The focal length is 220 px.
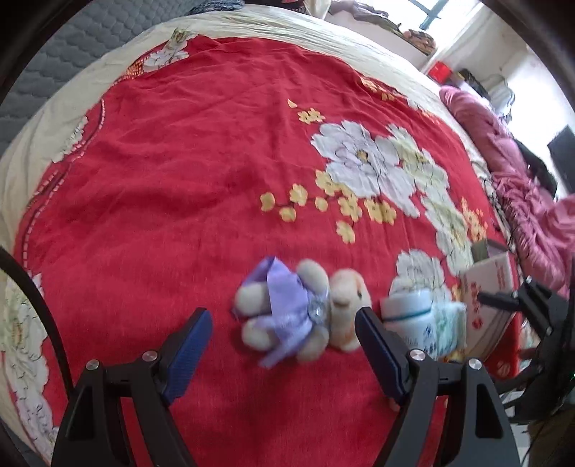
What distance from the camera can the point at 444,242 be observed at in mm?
240

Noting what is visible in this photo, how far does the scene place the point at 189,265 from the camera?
0.146 meters

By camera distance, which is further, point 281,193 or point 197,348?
point 281,193

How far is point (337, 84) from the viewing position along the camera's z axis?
1.053ft

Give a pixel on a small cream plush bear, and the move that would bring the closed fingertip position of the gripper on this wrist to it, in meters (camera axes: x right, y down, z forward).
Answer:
(316, 312), offset (0.020, 0.004, 0.004)

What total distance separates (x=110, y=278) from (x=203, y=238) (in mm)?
80

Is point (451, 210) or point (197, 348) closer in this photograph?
point (197, 348)

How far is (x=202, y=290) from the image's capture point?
0.141 metres

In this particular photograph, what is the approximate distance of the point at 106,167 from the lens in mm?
147

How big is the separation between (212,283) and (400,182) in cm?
26.9

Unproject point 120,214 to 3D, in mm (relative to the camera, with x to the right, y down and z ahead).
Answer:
(-134, -30, 140)

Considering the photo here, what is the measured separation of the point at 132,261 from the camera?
132 mm

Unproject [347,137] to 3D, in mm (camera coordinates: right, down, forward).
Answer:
(85, -157, 266)

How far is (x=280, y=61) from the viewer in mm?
290

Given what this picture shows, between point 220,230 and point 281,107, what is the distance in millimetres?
197

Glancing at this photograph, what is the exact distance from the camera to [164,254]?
0.469 ft

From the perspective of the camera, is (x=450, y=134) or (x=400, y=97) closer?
(x=400, y=97)

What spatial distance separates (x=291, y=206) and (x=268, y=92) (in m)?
0.196
